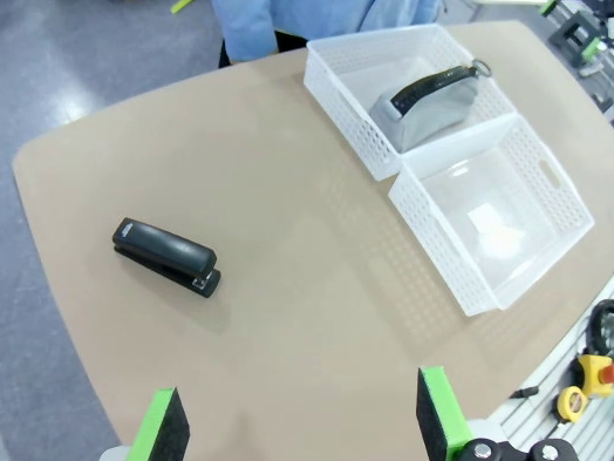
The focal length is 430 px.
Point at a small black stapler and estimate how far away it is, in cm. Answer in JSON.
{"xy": [166, 256], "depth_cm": 40.6}
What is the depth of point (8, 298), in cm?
129.4
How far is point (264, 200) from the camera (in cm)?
51.0
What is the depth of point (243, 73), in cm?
58.2
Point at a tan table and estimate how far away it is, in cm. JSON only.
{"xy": [301, 310], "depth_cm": 46.8}
